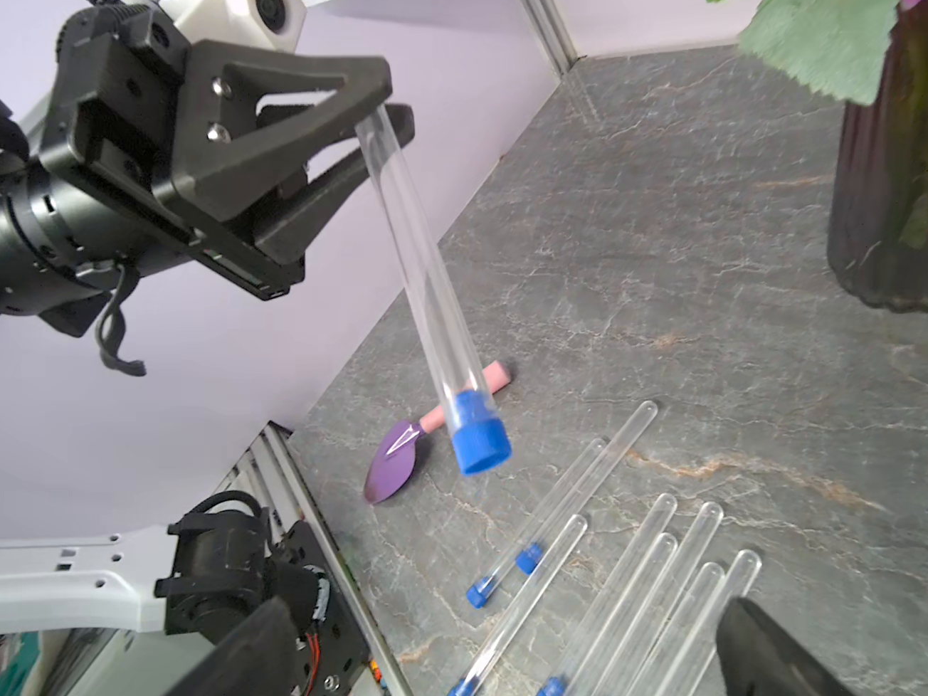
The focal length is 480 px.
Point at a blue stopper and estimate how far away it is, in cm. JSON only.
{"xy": [493, 440], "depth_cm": 11.7}
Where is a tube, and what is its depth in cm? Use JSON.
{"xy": [616, 592], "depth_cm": 33.2}
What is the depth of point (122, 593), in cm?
34.4
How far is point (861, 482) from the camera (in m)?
0.290
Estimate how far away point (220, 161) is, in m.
0.152
